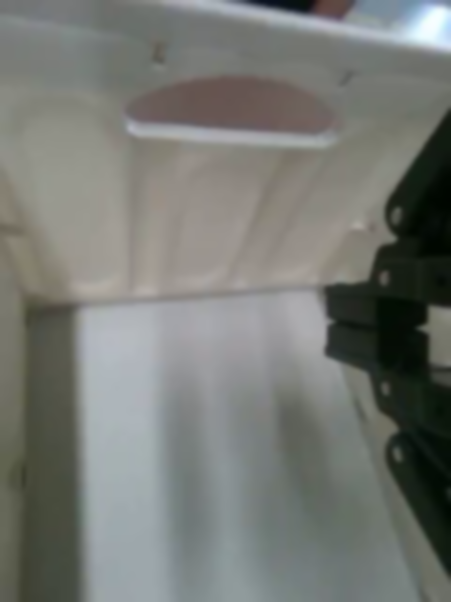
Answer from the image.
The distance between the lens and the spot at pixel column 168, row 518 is 22.5 cm.
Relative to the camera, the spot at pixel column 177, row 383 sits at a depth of 26.4 cm.
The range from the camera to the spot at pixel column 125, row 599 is 20.3 cm.
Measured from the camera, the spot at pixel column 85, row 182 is 19.3 cm away.
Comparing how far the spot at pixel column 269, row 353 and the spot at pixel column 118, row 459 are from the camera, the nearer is the spot at pixel column 118, row 459.
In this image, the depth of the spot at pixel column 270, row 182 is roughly 22.2 cm.
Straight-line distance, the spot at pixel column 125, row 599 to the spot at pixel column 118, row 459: 7.3 cm.
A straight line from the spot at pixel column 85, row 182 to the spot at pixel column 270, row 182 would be 10.6 cm long.
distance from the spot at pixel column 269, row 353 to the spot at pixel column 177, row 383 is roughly 7.7 cm
